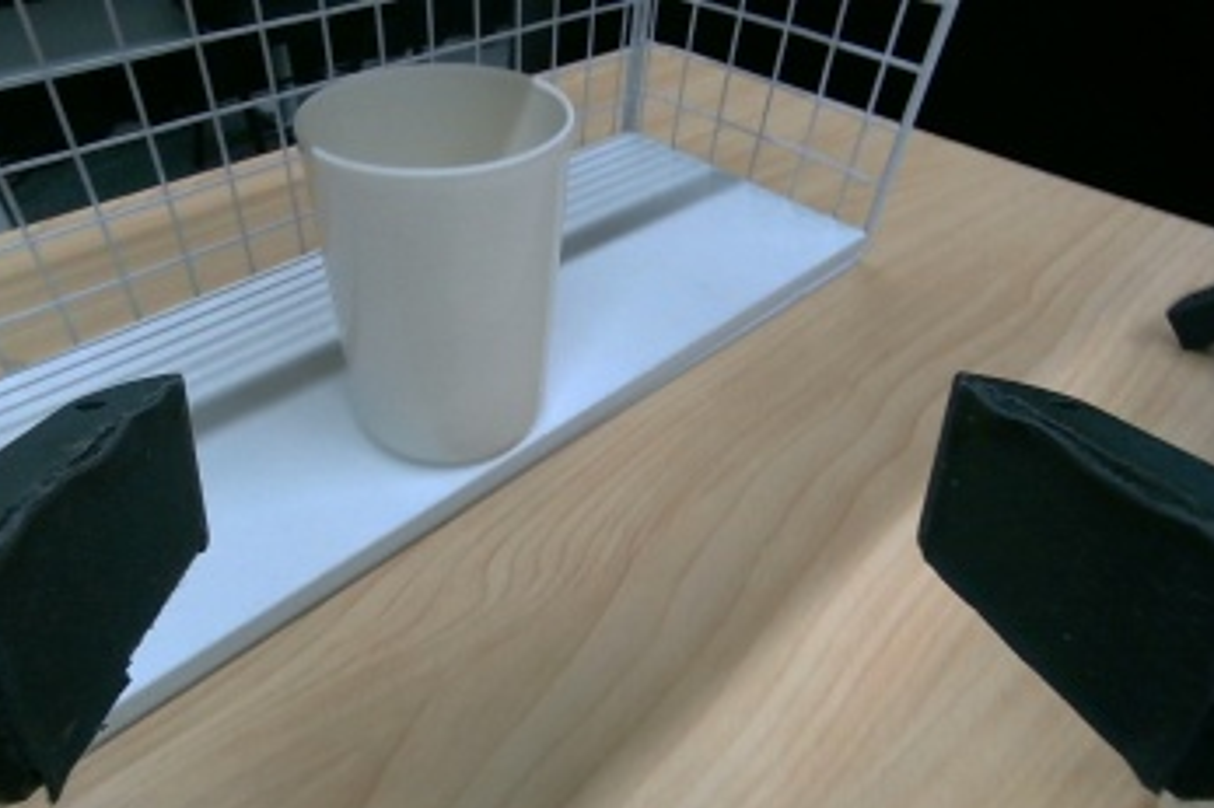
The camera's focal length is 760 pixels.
Query: Would you mind estimating how wide the cup is?
Result: 2.4 inches
Query: What's the physical length of the cup?
Result: 4.5 inches
